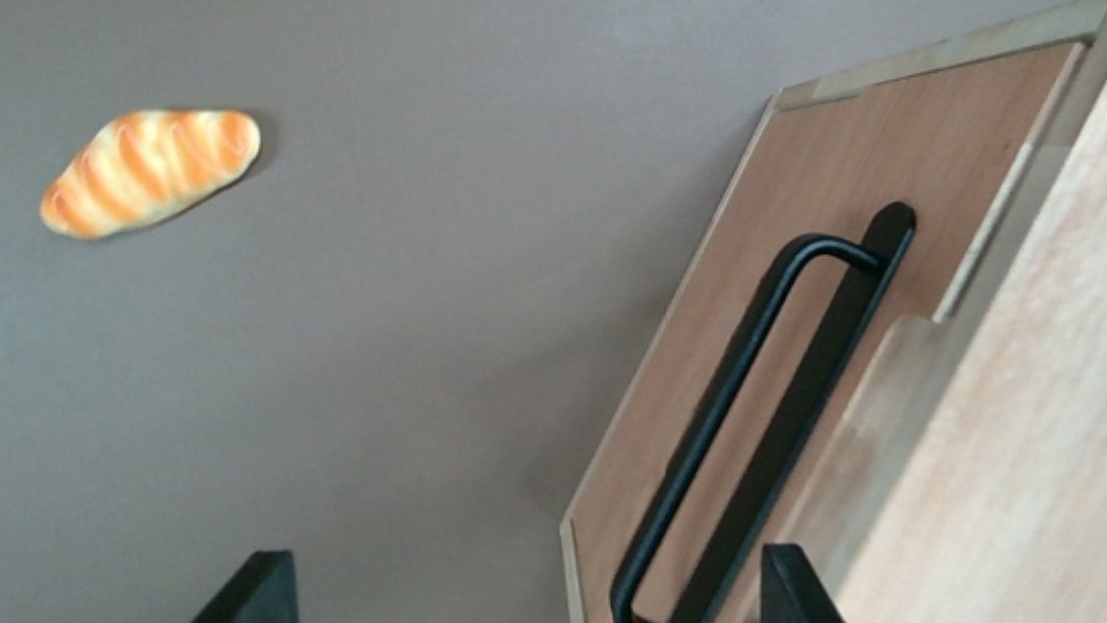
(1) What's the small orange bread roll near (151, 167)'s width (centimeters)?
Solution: 6.5
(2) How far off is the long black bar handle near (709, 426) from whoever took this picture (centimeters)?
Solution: 27.1
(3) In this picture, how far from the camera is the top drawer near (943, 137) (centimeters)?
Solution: 27.5
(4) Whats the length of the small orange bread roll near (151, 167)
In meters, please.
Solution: 0.137
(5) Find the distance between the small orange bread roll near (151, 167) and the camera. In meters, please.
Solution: 0.466
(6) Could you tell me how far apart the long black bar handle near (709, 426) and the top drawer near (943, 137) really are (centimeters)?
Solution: 13.0
